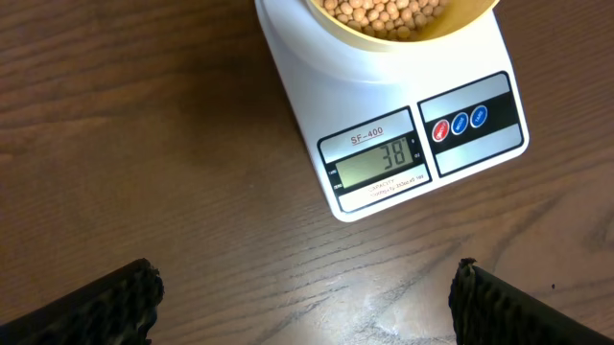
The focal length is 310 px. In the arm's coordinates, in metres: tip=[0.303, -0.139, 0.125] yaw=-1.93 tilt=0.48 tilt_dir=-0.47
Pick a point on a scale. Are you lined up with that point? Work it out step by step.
Scale: at (317, 87)
Going straight down, the gripper lands at: (297, 222)
Error right in the picture ≈ 0.011 m
Error up in the picture ≈ 0.092 m
Picture right, in the arm's axes = (cos(yaw), sin(yaw)) = (cos(-1.93), sin(-1.93)) = (-0.352, -0.936)
Picture up, in the arm's axes = (-sin(yaw), cos(yaw)) = (0.936, -0.352)
Move = error right * picture right + error up * picture up = 0.011 * (-0.352, -0.936) + 0.092 * (0.936, -0.352) = (0.082, -0.043) m
Goal = tip + move = (0.303, -0.139) + (0.082, -0.043) = (0.385, -0.182) m
Distance to move = sqrt(0.082^2 + (-0.043)^2) = 0.093 m
Lined up (within 0.02 m)? 0.093 >= 0.02, so no
